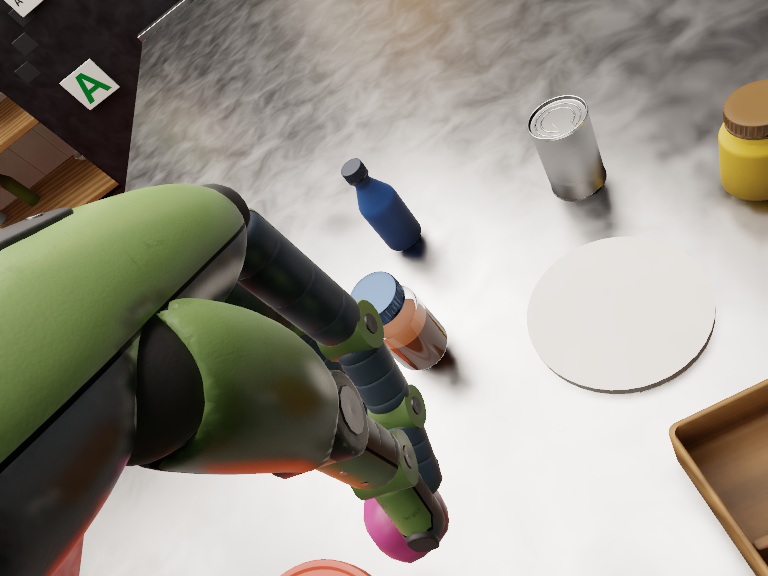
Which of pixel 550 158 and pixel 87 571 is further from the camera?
pixel 87 571

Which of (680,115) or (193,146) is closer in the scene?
(680,115)

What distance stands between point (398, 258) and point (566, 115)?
249mm

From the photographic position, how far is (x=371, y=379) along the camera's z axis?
165mm

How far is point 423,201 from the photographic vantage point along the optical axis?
692mm

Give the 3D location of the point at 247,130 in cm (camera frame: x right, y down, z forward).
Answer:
(-26.4, -30.5, 104.5)

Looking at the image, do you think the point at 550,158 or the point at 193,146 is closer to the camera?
the point at 550,158

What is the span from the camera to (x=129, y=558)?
2.038 feet

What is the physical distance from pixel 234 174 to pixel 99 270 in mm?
954

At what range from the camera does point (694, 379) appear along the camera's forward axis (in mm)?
428

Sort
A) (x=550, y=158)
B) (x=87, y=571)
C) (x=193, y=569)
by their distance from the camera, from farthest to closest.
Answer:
(x=87, y=571)
(x=193, y=569)
(x=550, y=158)

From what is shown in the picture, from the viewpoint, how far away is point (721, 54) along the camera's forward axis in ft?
1.909

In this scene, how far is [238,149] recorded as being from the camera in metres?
1.022

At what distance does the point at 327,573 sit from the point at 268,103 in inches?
35.18

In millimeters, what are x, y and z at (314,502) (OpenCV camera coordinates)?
(-70, 215, 540)

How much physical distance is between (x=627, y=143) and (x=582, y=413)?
30.5cm

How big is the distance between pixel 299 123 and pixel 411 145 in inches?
11.20

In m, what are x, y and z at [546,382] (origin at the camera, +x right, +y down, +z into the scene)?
(0.147, 0.085, 0.487)

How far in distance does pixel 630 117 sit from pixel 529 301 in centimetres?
25.1

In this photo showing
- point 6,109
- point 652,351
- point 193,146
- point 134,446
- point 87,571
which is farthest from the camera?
point 6,109

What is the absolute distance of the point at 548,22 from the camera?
759 millimetres

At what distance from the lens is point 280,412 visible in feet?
0.302

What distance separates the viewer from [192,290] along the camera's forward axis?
91 mm
